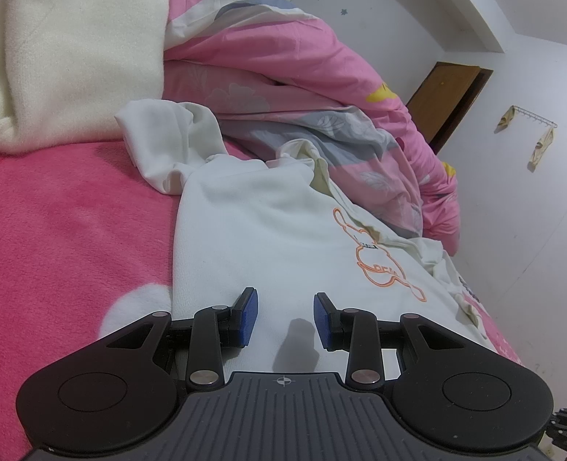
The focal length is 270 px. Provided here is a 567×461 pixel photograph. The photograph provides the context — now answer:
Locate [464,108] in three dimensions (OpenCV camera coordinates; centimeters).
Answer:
(158.2, -107.2, 179.8)

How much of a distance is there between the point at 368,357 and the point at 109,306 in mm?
100

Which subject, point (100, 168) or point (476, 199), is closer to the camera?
point (100, 168)

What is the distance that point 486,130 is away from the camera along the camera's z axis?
1557 millimetres

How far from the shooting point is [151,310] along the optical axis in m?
0.107

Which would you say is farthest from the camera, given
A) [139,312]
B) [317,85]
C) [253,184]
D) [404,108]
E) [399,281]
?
[404,108]

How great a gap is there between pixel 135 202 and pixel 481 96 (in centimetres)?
261.6

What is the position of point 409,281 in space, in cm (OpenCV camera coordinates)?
(17.8, 7.2, 34.9)

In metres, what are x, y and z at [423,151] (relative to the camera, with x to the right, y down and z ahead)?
(0.379, -0.216, 0.642)

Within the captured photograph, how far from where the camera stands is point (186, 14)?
0.854 ft

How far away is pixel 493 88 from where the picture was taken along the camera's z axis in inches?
60.91

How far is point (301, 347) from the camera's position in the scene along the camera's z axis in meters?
0.135

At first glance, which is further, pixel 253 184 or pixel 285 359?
pixel 253 184

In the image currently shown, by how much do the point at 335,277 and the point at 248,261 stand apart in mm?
86

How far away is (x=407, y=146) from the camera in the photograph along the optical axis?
1.891 feet

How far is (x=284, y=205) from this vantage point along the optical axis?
0.859 ft

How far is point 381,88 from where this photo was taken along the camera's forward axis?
0.477m

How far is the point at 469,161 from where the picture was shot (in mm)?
1655

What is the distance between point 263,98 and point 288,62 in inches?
2.74

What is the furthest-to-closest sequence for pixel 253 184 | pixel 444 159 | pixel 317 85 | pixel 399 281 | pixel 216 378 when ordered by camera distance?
pixel 444 159 → pixel 317 85 → pixel 399 281 → pixel 253 184 → pixel 216 378

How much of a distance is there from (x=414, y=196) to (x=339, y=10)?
2.556 m

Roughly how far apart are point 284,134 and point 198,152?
22.0 cm

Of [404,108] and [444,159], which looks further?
[444,159]
